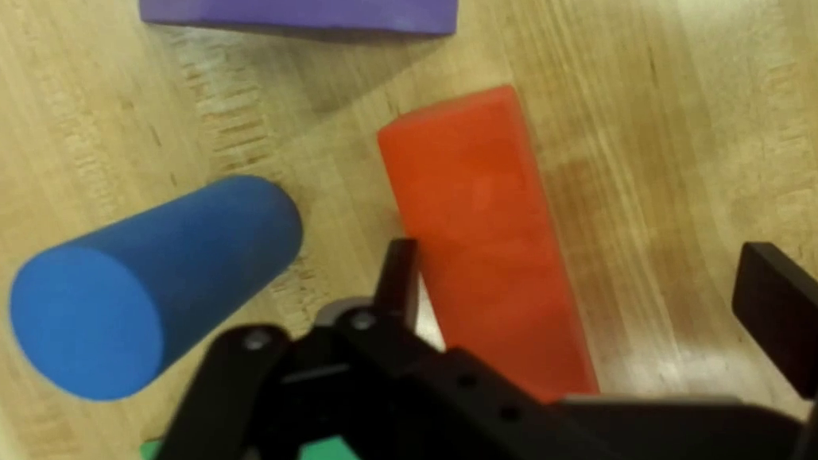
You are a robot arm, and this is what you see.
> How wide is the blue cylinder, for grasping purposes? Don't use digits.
four centimetres
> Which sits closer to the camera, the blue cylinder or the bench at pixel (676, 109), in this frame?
the blue cylinder
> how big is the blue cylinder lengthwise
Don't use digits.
eight centimetres
